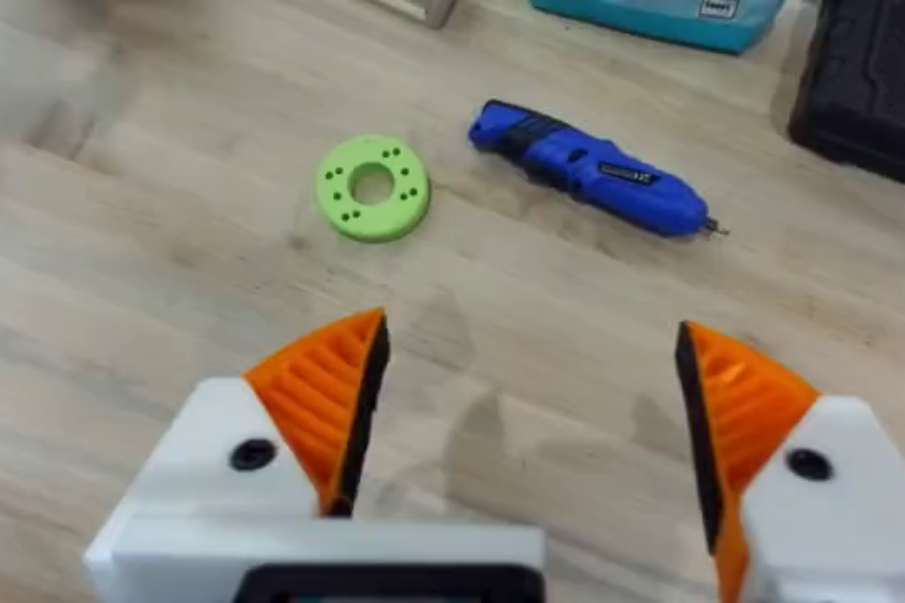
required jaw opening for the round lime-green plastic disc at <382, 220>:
8.9 cm
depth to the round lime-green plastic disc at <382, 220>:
49.0 cm
